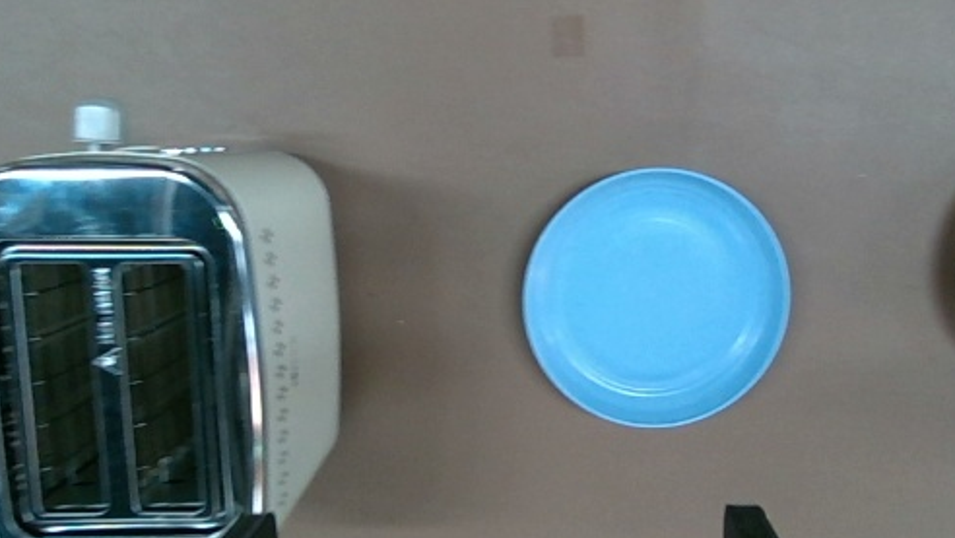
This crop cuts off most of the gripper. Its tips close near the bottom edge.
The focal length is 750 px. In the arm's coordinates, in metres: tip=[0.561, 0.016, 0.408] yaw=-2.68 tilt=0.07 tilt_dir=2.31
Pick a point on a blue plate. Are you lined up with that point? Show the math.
Blue plate: at (657, 272)
Going straight down, the gripper lands at: (529, 238)
Offset right in the image ≈ 0.098 m
Offset up in the image ≈ -0.028 m
Image right, in the arm's axes = (cos(yaw), sin(yaw)) = (cos(-2.68), sin(-2.68)) = (-0.895, -0.445)
Image up, in the arm's axes = (-sin(yaw), cos(yaw)) = (0.445, -0.895)
Move = offset right × image right + offset up × image up = 0.098 × (-0.895, -0.445) + (-0.028) × (0.445, -0.895) = (-0.100, -0.019) m
Target = tip + move = (0.561, 0.016) + (-0.100, -0.019) = (0.461, -0.003) m
Distance to move = √((-0.100)² + (-0.019)²) = 0.102 m
Lined up (within 0.02 m)? 0.102 ≥ 0.02, so no
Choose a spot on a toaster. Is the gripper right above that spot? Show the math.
Toaster: at (152, 305)
Going straight down, the gripper lands at: (529, 238)
Offset right in the image ≈ -0.203 m
Offset up in the image ≈ -0.006 m
Image right, in the arm's axes = (cos(yaw), sin(yaw)) = (cos(-2.68), sin(-2.68)) = (-0.895, -0.445)
Image up, in the arm's axes = (-sin(yaw), cos(yaw)) = (0.445, -0.895)
Move = offset right × image right + offset up × image up = -0.203 × (-0.895, -0.445) + (-0.006) × (0.445, -0.895) = (0.179, 0.096) m
Target = tip + move = (0.561, 0.016) + (0.179, 0.096) = (0.740, 0.112) m
Distance to move = √(0.179² + 0.096²) = 0.203 m
Lined up (within 0.02 m)? 0.203 ≥ 0.02, so no
